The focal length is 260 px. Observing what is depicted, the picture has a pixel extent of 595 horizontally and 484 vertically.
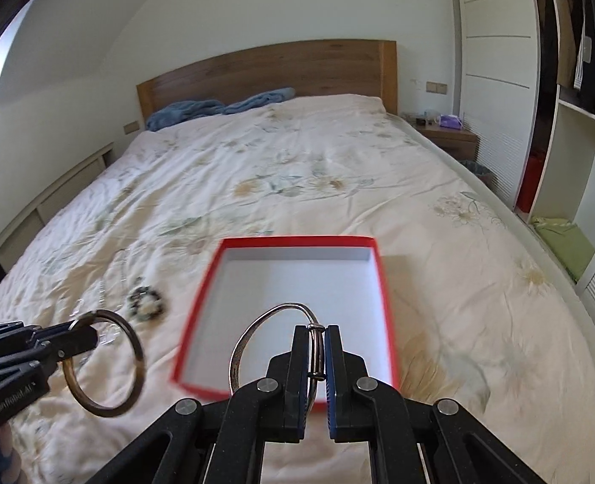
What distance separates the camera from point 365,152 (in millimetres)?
714

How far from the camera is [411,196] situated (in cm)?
45.7

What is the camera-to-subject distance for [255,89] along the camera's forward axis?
153.3cm

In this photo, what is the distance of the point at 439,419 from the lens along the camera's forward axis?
54 mm

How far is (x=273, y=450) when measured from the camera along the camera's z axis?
6.63 inches

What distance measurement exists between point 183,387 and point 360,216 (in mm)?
350

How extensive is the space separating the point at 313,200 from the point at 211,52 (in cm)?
167.7

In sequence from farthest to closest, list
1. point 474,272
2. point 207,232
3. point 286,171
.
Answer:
point 286,171, point 207,232, point 474,272

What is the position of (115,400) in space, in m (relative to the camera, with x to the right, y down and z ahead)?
(-0.227, 0.181, 0.216)

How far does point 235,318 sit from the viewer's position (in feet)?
0.968

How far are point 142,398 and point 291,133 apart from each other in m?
0.967

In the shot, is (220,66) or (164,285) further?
(220,66)

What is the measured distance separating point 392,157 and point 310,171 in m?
0.239

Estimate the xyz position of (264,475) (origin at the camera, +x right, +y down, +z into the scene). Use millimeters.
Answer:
(-32, 189, 151)

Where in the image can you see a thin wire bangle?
(263, 321)

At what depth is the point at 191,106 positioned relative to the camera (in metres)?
1.356

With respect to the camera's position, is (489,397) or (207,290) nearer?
(489,397)

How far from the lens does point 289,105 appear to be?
4.089ft
